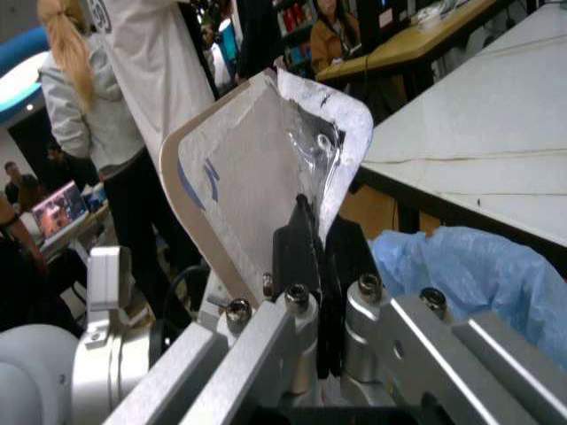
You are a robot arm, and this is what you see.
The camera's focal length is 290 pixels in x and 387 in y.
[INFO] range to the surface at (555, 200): 0.286 m
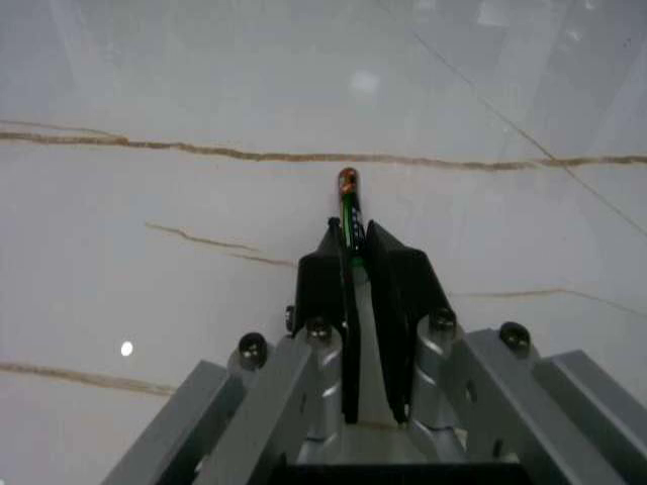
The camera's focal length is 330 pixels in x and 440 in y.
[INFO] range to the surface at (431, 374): 0.084 m
